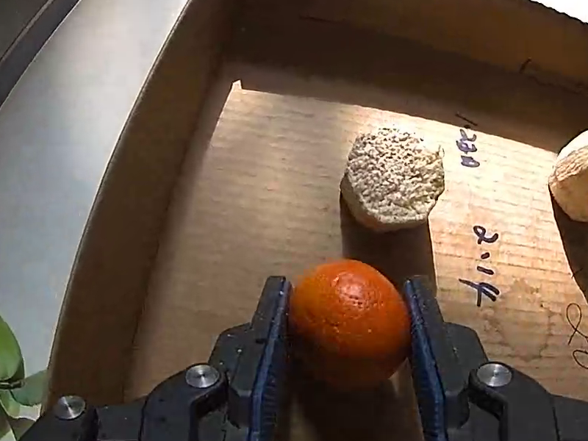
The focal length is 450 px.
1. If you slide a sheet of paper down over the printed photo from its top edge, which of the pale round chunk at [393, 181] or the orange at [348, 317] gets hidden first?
The pale round chunk
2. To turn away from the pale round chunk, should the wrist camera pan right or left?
Left
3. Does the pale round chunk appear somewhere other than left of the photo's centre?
Yes
